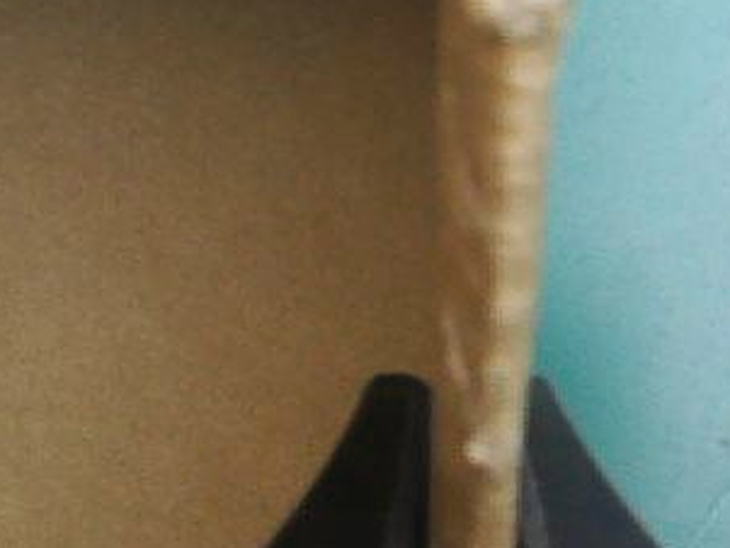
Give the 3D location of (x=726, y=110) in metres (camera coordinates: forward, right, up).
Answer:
(0.244, 0.075, 0.034)

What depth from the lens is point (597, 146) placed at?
0.248 meters

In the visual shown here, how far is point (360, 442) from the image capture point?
0.106m

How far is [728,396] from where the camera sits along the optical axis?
22.9 centimetres

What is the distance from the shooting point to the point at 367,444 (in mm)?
105

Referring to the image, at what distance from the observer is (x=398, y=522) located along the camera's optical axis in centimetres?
9.3

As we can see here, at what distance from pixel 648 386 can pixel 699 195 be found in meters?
0.041

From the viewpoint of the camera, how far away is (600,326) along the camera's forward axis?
9.36 inches

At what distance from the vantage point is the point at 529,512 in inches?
3.68

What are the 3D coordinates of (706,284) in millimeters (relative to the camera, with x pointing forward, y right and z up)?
(235, 68, -2)

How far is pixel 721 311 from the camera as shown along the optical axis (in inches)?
9.18

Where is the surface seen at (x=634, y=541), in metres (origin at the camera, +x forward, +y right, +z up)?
(0.090, 0.020, -0.020)

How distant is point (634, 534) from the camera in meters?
0.092

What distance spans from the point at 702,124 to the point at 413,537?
0.567 ft

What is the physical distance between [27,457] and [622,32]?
148 mm
